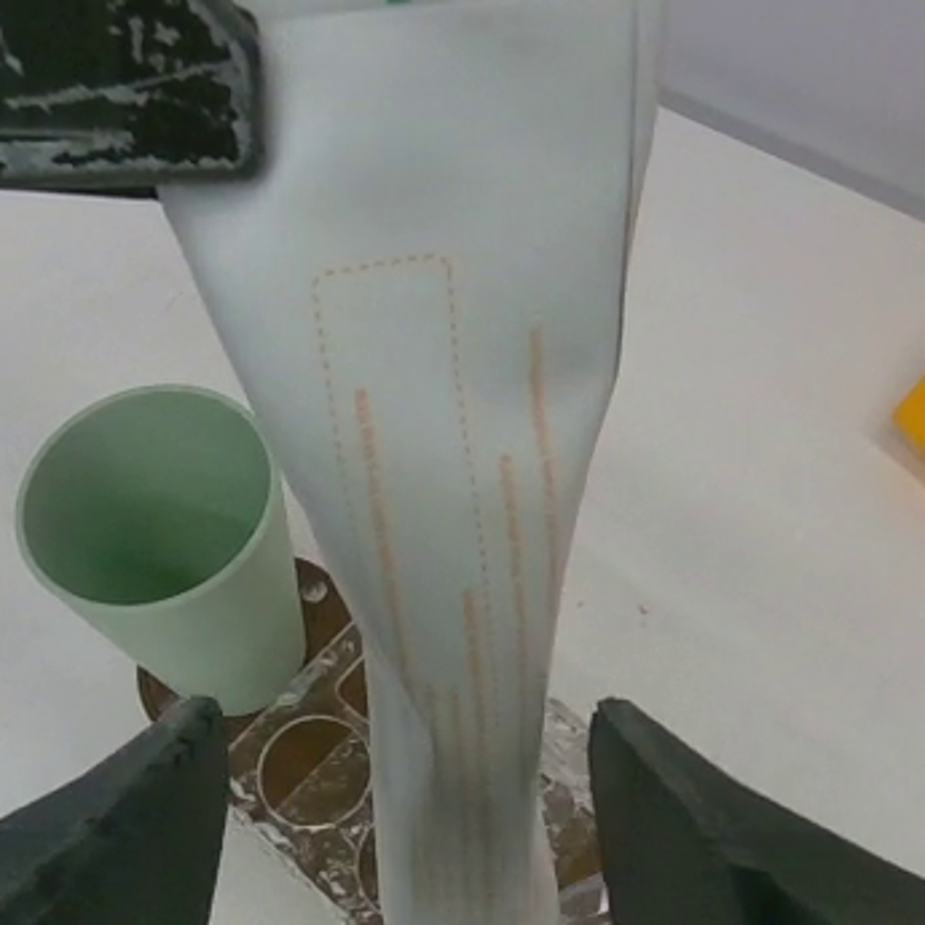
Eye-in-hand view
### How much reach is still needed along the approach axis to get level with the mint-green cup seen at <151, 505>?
19.9 centimeters.

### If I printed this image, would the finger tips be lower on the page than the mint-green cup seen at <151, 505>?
Yes.

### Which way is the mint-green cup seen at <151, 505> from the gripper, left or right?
Left.

